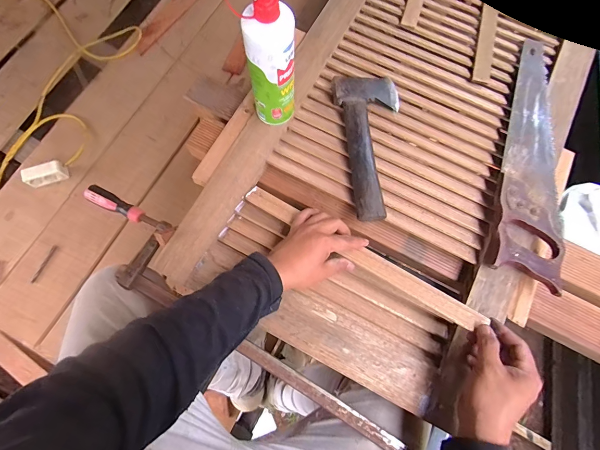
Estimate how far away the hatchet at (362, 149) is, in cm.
55.0
